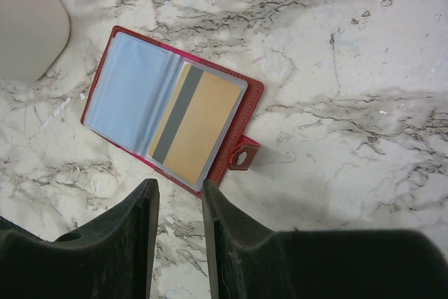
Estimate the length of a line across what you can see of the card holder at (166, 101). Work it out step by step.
Physical size ≈ 9.9 cm
Opposite edges: (153, 166), (196, 57)
Apparent size = √((196 - 153)² + (166 - 57)²) = 117 px
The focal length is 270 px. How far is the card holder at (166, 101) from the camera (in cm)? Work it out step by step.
Depth = focal length · physical size / apparent size = 270 · 9.9 / 117 = 22.8 cm
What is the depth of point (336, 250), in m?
0.03
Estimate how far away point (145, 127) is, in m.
0.24
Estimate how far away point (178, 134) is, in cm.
22.6
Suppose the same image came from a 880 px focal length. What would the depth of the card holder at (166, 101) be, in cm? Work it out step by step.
Depth = focal length · physical size / apparent size = 880 · 9.9 / 117 = 74.5 cm
